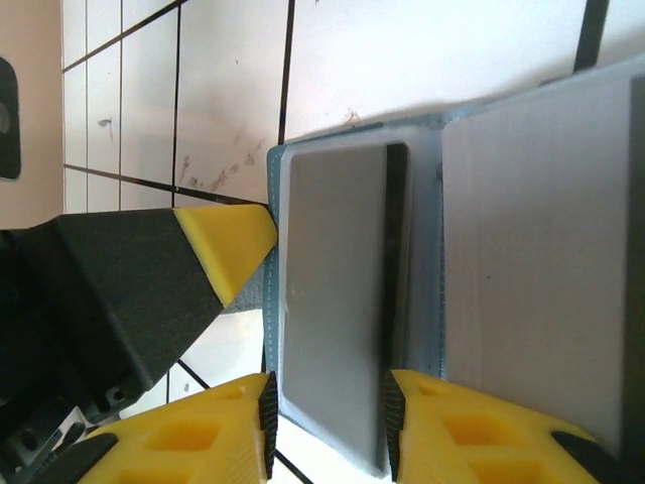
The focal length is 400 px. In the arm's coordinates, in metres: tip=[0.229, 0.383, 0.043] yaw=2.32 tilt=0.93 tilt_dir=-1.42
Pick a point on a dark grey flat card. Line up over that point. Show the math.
Dark grey flat card: at (333, 303)
Going straight down, the gripper lands at: (374, 378)
Error right in the image ≈ -0.016 m
Error up in the image ≈ 0.019 m
Image right, in the arm's axes = (cos(yaw), sin(yaw)) = (cos(2.32), sin(2.32)) = (-0.681, 0.732)
Image up, in the arm's axes = (-sin(yaw), cos(yaw)) = (-0.732, -0.681)
Move = error right × image right + error up × image up = -0.016 × (-0.681, 0.732) + 0.019 × (-0.732, -0.681) = (-0.003, -0.025) m
Goal = tip + move = (0.229, 0.383) + (-0.003, -0.025) = (0.226, 0.358) m
Distance to move = √((-0.003)² + (-0.025)²) = 0.025 m
Lined up already (within 0.02 m)? 0.025 ≥ 0.02, so no
